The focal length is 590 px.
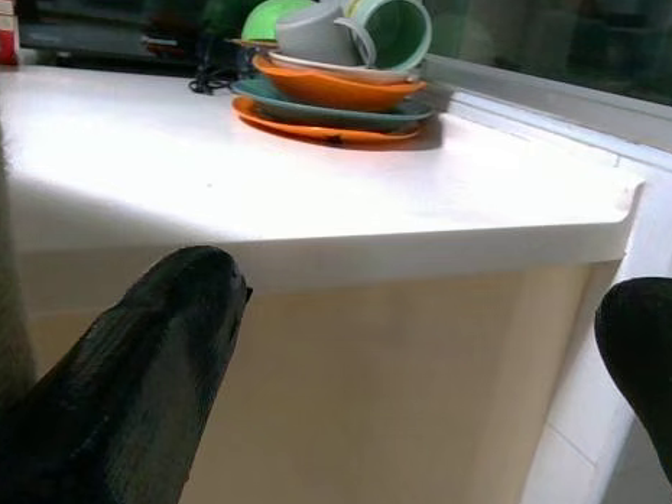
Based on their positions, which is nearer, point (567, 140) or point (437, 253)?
point (437, 253)

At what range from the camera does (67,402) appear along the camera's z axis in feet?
0.212

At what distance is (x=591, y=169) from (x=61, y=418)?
53.4 centimetres

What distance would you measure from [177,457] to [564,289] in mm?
456

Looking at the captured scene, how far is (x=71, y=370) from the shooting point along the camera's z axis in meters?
0.068

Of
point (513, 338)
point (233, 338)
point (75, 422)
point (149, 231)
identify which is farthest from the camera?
point (513, 338)

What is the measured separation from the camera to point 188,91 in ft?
2.667

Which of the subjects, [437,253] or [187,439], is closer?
[187,439]

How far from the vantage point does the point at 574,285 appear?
48.4 cm

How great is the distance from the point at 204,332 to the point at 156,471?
19mm

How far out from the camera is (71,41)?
938mm

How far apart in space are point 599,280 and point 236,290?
1.503 ft

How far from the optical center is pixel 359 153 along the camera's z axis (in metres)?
0.575

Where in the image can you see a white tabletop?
(279, 191)

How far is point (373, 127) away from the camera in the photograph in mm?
624

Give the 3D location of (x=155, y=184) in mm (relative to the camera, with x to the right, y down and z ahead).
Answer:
(-126, -48, 421)

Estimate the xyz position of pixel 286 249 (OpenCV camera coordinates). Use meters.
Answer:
(-0.028, -0.002, 0.349)

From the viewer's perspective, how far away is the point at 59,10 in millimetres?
923
